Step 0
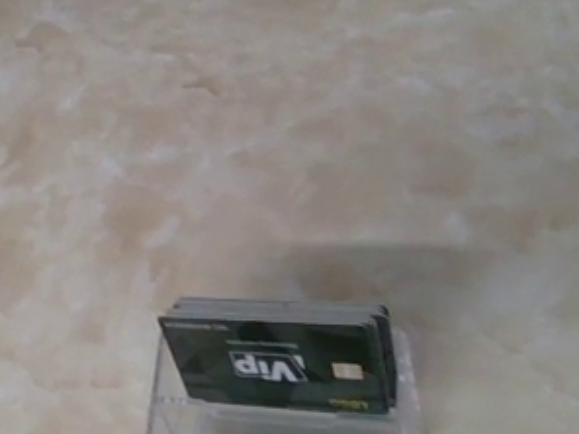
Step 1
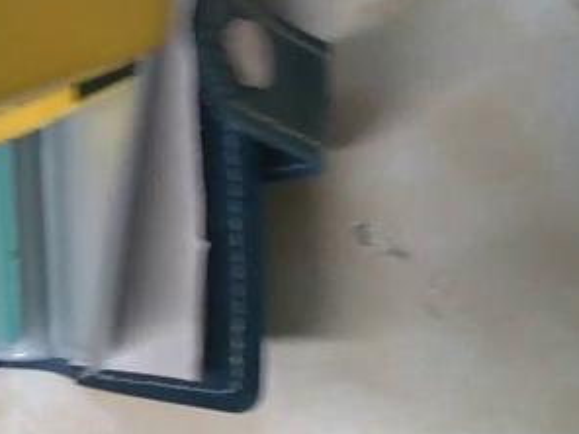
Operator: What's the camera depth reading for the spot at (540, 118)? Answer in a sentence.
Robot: The depth at the spot at (540, 118) is 133 mm.
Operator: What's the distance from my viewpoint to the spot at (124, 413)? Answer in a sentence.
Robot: From where the picture was taken, the spot at (124, 413) is about 182 mm away.
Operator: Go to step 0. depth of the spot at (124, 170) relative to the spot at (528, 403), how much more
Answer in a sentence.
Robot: How much farther the spot at (124, 170) is than the spot at (528, 403) from the camera: 123 mm.
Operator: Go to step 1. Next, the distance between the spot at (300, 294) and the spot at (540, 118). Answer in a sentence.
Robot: Measured point to point, the spot at (300, 294) and the spot at (540, 118) are 56 mm apart.
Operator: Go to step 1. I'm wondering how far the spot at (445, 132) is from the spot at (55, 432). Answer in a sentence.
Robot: The segment joining the spot at (55, 432) and the spot at (445, 132) has a length of 125 mm.
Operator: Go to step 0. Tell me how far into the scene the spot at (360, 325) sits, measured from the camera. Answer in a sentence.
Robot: The depth at the spot at (360, 325) is 288 mm.
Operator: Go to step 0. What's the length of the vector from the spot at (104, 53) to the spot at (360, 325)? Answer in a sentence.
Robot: The spot at (360, 325) lies at a distance from the spot at (104, 53) of about 318 mm.
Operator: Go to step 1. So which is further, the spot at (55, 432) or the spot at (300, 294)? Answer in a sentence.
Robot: Of the spot at (55, 432) and the spot at (300, 294), the one sitting further away is the spot at (55, 432).
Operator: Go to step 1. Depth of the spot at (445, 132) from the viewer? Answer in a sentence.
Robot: The picture puts the spot at (445, 132) at a depth of 142 mm.
